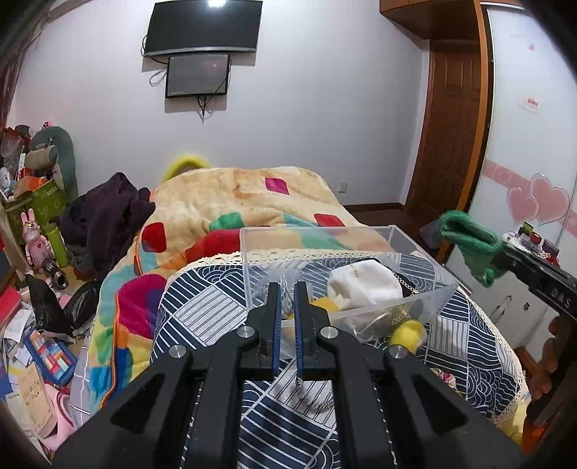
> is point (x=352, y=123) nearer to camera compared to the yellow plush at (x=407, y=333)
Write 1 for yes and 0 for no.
0
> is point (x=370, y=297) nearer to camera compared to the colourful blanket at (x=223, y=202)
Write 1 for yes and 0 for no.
1
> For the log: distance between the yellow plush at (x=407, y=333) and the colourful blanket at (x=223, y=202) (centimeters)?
About 60.6 centimeters, straight-line.
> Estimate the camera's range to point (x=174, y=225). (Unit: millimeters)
Maybe 559 millimeters.
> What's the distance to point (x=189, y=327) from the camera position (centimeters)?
Depth: 21.9 centimeters.
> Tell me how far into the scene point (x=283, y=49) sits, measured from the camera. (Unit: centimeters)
Somewhere near 113.5 centimeters.
